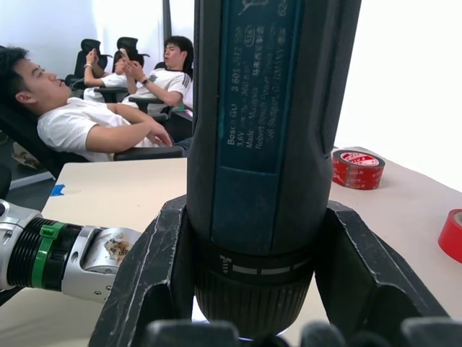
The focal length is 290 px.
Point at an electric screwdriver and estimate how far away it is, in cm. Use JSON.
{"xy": [268, 100], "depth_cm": 5.7}
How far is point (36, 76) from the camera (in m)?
1.03
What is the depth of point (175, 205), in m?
0.08
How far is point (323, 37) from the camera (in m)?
0.05
